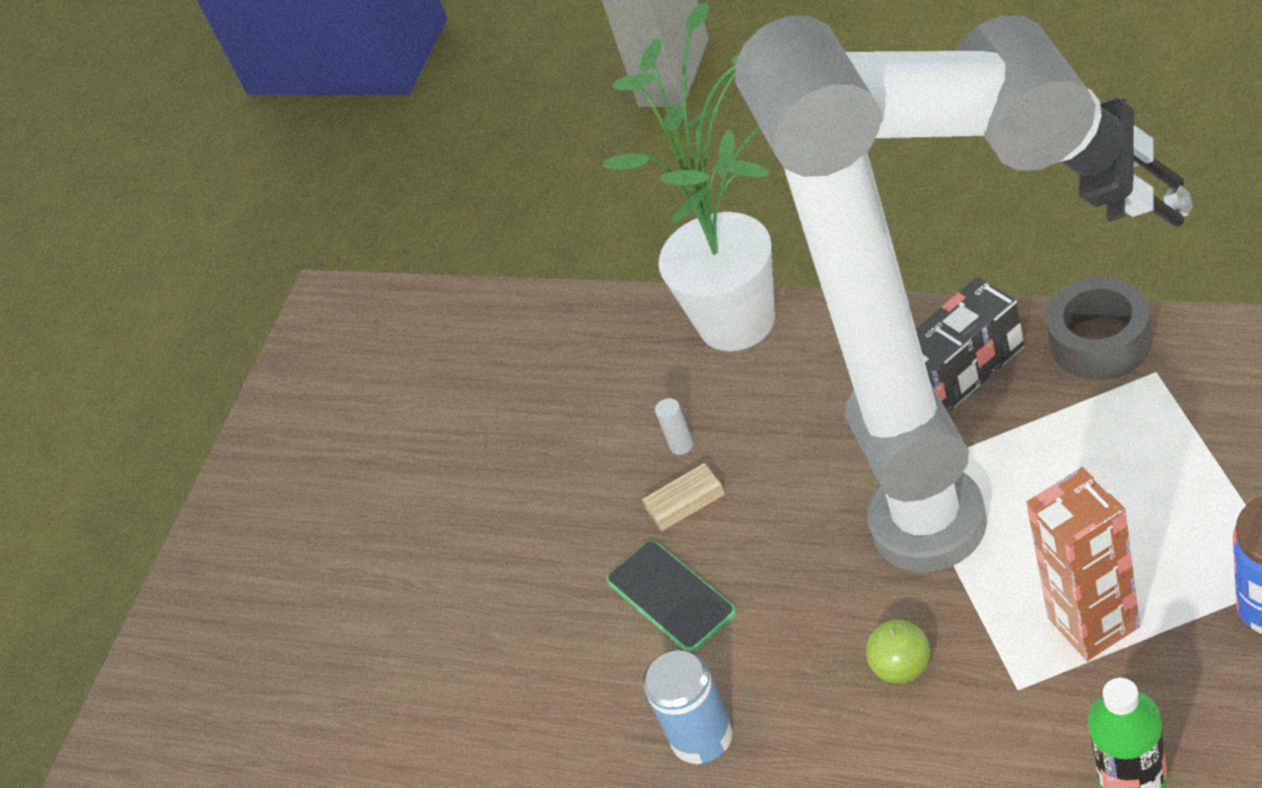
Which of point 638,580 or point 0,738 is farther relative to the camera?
point 0,738

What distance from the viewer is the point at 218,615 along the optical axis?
7.653 feet

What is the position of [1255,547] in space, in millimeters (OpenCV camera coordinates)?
(590, 145, 1873)

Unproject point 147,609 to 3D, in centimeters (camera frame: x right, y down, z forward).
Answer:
(-57.8, 25.7, 236.8)

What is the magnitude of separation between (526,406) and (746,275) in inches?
12.89

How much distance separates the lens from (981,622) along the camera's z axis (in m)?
2.06

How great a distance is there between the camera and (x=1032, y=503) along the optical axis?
6.180 ft

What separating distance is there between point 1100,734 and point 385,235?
2.20m

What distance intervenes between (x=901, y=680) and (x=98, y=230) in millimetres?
2457

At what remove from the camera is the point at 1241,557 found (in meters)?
1.89

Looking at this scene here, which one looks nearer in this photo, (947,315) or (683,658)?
(683,658)

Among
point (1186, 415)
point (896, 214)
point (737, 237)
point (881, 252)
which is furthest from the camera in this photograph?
point (896, 214)

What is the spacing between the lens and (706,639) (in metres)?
2.13

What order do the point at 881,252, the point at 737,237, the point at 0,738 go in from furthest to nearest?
the point at 0,738
the point at 737,237
the point at 881,252

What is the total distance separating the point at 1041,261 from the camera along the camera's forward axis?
3.27 metres

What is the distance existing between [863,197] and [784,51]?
0.16 metres

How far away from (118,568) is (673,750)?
5.280 ft

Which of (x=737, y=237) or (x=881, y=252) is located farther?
(x=737, y=237)

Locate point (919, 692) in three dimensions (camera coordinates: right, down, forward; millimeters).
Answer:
(294, 305, 2021)

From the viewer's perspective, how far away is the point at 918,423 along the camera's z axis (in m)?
1.97

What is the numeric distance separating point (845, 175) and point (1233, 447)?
0.66 metres

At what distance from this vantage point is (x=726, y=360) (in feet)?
7.82

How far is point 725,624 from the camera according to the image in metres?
2.13
